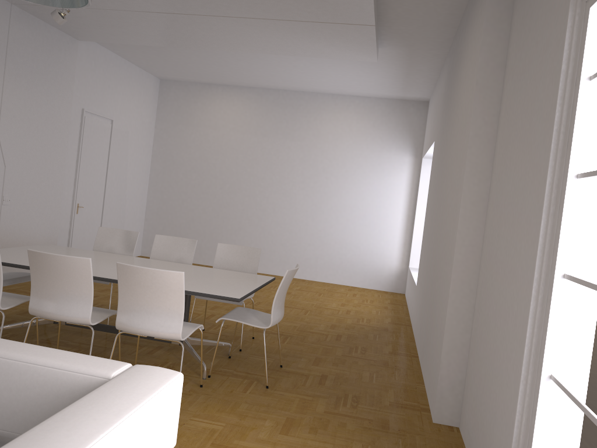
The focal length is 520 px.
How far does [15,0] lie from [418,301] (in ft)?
19.0

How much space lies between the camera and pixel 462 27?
5.04 m

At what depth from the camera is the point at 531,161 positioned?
8.59 feet

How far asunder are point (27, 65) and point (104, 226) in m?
3.21

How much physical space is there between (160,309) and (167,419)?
184 cm

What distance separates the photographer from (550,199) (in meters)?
2.19

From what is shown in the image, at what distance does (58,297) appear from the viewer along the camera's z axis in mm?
3542

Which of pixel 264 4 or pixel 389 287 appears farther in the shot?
pixel 389 287

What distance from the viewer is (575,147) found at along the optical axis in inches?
81.7

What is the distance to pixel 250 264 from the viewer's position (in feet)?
17.4

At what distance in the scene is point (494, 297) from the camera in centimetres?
307

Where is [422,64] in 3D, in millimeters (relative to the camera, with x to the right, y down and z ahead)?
(1694, -2022, 7034)

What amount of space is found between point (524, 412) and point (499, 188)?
1.54 m

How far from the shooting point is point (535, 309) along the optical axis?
7.24 feet

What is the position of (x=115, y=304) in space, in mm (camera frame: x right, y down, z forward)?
(-2149, 1073, 6057)

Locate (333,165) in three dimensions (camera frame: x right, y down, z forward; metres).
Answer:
(0.66, -0.88, 9.60)

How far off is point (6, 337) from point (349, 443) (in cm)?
311

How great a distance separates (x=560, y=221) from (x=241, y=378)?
2853 mm

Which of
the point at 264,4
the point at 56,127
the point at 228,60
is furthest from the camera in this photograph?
the point at 228,60

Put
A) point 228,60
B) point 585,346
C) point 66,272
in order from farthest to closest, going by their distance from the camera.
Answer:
point 228,60, point 66,272, point 585,346

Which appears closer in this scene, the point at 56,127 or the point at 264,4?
the point at 264,4

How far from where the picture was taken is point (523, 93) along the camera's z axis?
9.75 ft

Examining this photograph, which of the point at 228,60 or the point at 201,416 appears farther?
the point at 228,60
